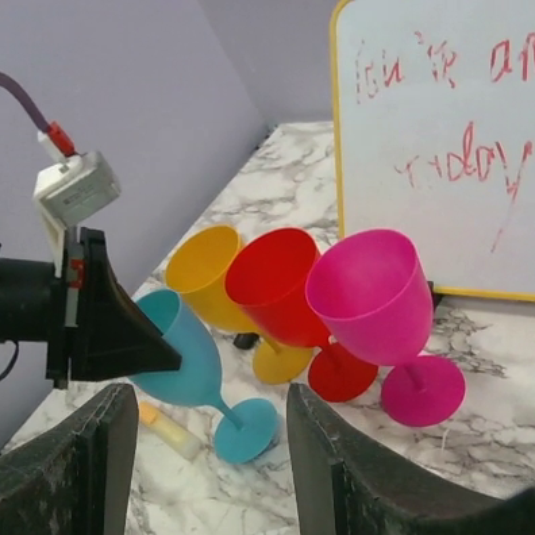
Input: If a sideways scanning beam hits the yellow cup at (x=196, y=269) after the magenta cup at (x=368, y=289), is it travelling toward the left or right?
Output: left
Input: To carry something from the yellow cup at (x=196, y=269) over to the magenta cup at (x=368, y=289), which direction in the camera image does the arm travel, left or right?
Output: right
